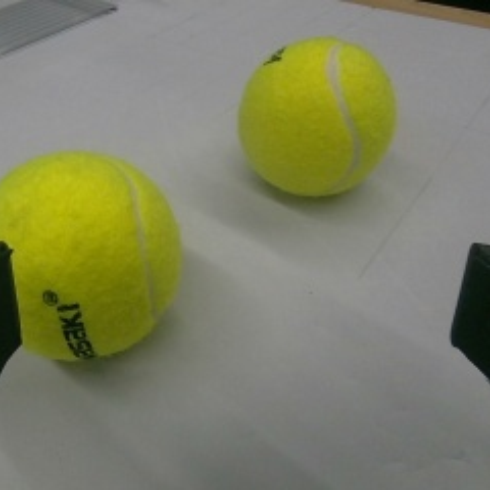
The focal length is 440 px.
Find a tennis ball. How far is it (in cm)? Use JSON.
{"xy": [76, 209], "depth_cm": 11.4}
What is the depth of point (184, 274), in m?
0.18
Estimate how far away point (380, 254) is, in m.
0.18
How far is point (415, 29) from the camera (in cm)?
33.9
